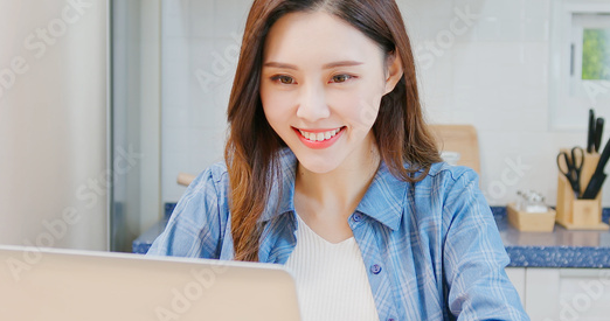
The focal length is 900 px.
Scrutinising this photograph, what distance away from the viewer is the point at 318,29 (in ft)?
3.98

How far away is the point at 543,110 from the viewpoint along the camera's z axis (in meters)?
2.84

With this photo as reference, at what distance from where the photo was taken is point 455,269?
127cm

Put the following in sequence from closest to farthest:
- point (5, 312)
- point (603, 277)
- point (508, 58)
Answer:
point (5, 312) → point (603, 277) → point (508, 58)

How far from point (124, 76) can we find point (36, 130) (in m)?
0.35

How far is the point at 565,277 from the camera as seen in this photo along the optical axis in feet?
7.59

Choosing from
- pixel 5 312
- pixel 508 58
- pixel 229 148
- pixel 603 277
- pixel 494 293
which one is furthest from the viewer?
pixel 508 58

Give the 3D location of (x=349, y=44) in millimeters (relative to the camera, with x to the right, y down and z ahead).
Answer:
(61, -157, 1223)

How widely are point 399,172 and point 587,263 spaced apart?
43.8 inches

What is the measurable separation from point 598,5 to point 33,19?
1724mm

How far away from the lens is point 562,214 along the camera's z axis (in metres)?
2.73

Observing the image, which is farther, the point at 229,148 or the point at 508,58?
the point at 508,58

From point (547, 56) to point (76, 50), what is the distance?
1439 millimetres

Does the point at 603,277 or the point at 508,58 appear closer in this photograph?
the point at 603,277

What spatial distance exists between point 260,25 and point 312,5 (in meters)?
0.08

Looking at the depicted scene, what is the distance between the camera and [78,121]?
7.75 feet

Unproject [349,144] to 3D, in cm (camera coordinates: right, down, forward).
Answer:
(6, -2, 125)

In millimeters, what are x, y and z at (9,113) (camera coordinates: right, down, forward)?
(-755, -119, 2324)

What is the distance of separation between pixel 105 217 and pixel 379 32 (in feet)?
4.42

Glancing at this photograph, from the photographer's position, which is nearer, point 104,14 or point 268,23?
point 268,23

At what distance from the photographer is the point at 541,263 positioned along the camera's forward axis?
230cm

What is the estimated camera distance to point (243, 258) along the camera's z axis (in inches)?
53.2

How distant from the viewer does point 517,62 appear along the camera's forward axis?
283 cm
